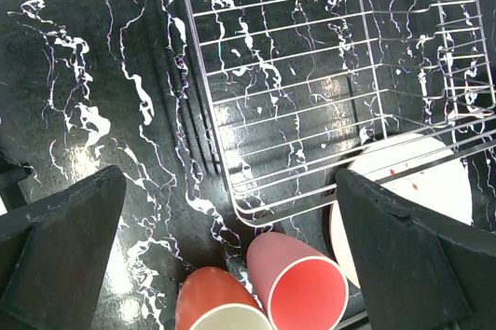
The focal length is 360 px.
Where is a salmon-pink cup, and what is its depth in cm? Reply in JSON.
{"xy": [302, 288], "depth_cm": 36.8}
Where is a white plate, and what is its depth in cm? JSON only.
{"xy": [441, 188], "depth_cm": 46.8}
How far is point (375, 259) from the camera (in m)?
0.109
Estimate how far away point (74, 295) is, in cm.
10.1
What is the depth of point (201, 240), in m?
0.398
